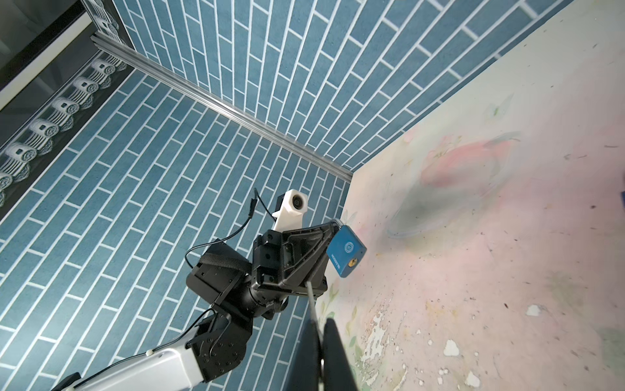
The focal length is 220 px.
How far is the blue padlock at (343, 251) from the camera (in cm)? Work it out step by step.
Actual span ≈ 3.3 cm
Edges: (333, 264), (357, 237)
Apparent span = √((357 - 333)² + (264 - 237)²) = 36 px
Depth = focal length × actual span / apparent span = 220 × 3.3 / 36 = 20.2 cm
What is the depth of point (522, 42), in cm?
36.4
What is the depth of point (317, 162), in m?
0.874
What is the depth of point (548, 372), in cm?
19.1
